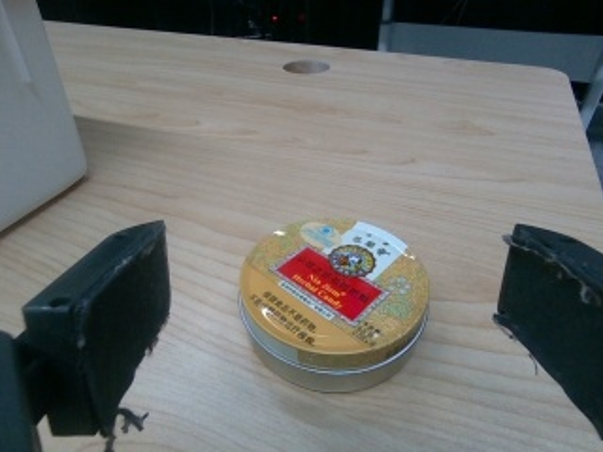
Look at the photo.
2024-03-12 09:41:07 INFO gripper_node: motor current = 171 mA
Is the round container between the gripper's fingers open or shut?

Shut, with its lid on

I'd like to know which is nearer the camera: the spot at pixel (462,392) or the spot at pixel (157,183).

The spot at pixel (462,392).

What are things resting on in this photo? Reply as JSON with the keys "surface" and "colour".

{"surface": "wood-grain table", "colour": "light brown"}

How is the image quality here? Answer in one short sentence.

The picture is a bit soft and grainy, but the main things in it can be made out.

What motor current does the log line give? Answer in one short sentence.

The log line gives a motor current of 171 mA.

